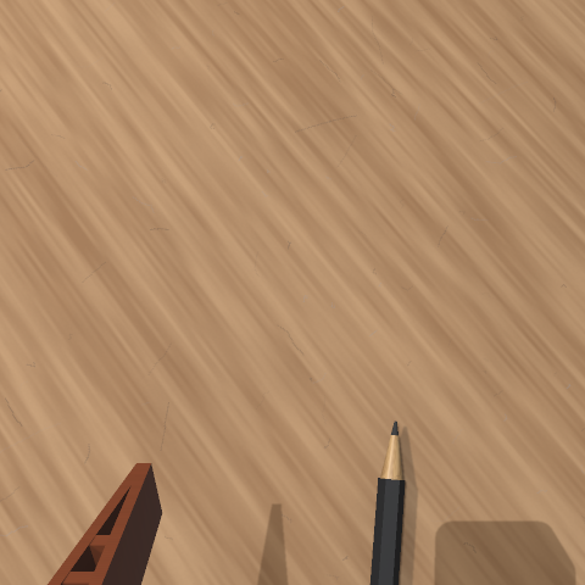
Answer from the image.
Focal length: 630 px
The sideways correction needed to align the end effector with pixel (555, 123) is 7 cm right.
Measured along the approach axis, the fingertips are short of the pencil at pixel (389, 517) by 5 cm.
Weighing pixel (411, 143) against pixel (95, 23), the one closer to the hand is pixel (411, 143).
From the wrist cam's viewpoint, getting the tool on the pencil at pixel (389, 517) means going down.
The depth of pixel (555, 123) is 25 cm.
